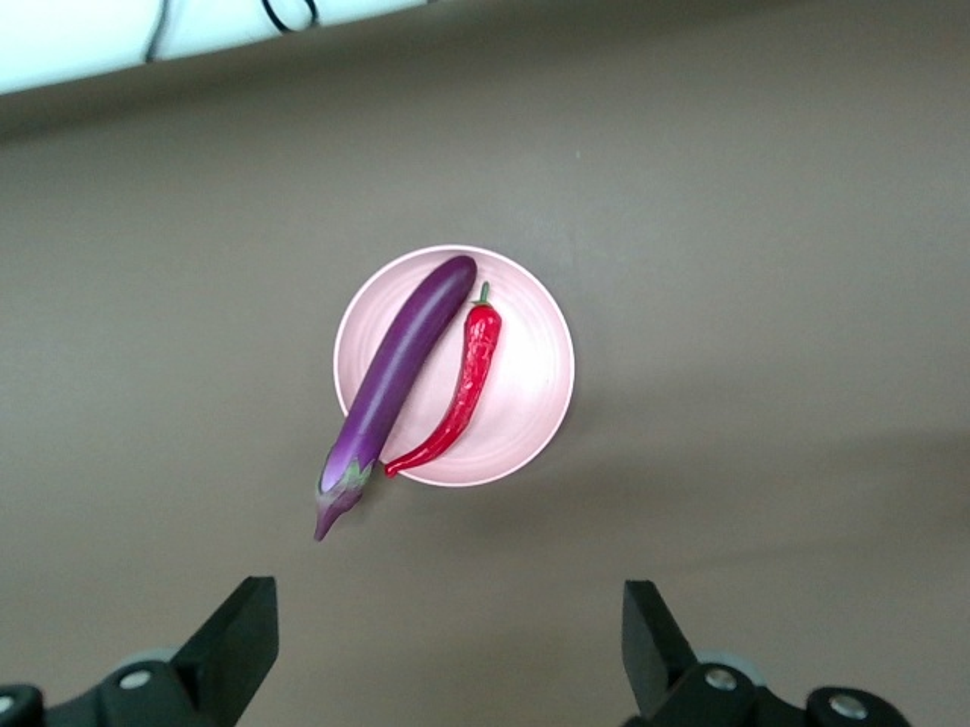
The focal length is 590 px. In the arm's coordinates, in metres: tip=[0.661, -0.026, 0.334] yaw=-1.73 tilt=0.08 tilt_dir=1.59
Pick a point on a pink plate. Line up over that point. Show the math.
Pink plate: pixel (534, 380)
Where the gripper would land: (510, 403)
Error right in the image ~ 0.020 m
Error up in the image ~ 0.018 m
Image right, in the arm's axes = (cos(yaw), sin(yaw)) = (cos(-1.73), sin(-1.73)) = (-0.159, -0.987)
Image up, in the arm's axes = (-sin(yaw), cos(yaw)) = (0.987, -0.159)
Move = error right * image right + error up * image up = 0.020 * (-0.159, -0.987) + 0.018 * (0.987, -0.159) = (0.015, -0.023) m
Goal = tip + move = (0.661, -0.026) + (0.015, -0.023) = (0.676, -0.049) m
Length of the move = sqrt(0.015**2 + (-0.023)**2) = 0.027 m
Lined up before the move (within 0.02 m)? 0.027 >= 0.02, so no
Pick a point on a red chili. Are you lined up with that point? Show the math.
Red chili: pixel (467, 380)
Where the gripper would land: (510, 403)
Error right in the image ~ -0.033 m
Error up in the image ~ 0.021 m
Image right, in the arm's axes = (cos(yaw), sin(yaw)) = (cos(-1.73), sin(-1.73)) = (-0.159, -0.987)
Image up, in the arm's axes = (-sin(yaw), cos(yaw)) = (0.987, -0.159)
Move = error right * image right + error up * image up = -0.033 * (-0.159, -0.987) + 0.021 * (0.987, -0.159) = (0.026, 0.029) m
Goal = tip + move = (0.661, -0.026) + (0.026, 0.029) = (0.687, 0.003) m
Length of the move = sqrt(0.026**2 + 0.029**2) = 0.039 m
Lined up (within 0.02 m)? 0.039 >= 0.02, so no
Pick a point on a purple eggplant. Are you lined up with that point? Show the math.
Purple eggplant: pixel (397, 371)
Where the gripper would land: (510, 403)
Error right in the image ~ -0.084 m
Error up in the image ~ 0.032 m
Image right, in the arm's axes = (cos(yaw), sin(yaw)) = (cos(-1.73), sin(-1.73)) = (-0.159, -0.987)
Image up, in the arm's axes = (-sin(yaw), cos(yaw)) = (0.987, -0.159)
Move = error right * image right + error up * image up = -0.084 * (-0.159, -0.987) + 0.032 * (0.987, -0.159) = (0.045, 0.078) m
Goal = tip + move = (0.661, -0.026) + (0.045, 0.078) = (0.706, 0.052) m
Length of the move = sqrt(0.045**2 + 0.078**2) = 0.090 m
Lined up (within 0.02 m)? 0.090 >= 0.02, so no
